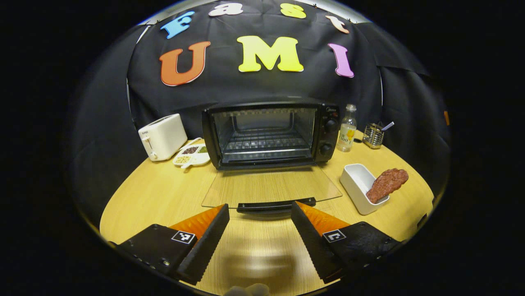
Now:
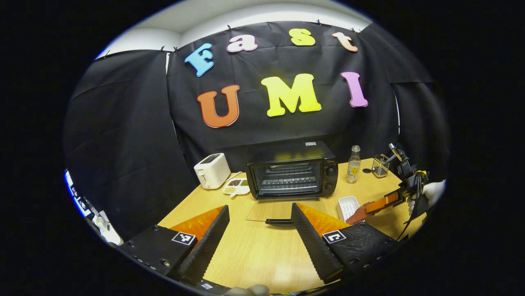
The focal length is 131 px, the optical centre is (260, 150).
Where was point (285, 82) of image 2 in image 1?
[265, 41]
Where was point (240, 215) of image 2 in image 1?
[195, 194]
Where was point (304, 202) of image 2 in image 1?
[293, 174]
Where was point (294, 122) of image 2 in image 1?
[270, 81]
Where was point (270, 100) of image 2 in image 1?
[244, 55]
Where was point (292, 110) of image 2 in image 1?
[269, 67]
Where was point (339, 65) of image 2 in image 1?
[327, 38]
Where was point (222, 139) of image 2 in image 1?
[179, 98]
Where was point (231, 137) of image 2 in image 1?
[191, 95]
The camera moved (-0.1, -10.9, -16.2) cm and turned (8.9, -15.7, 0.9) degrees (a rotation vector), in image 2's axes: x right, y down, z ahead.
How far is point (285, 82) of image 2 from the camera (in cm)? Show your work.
Same point in image 1: (265, 41)
Lens distortion: too large to triangulate
Estimated depth: about 68.1 cm
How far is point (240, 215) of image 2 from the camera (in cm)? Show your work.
Same point in image 1: (195, 194)
Lens distortion: too large to triangulate
Estimated depth: about 43.1 cm
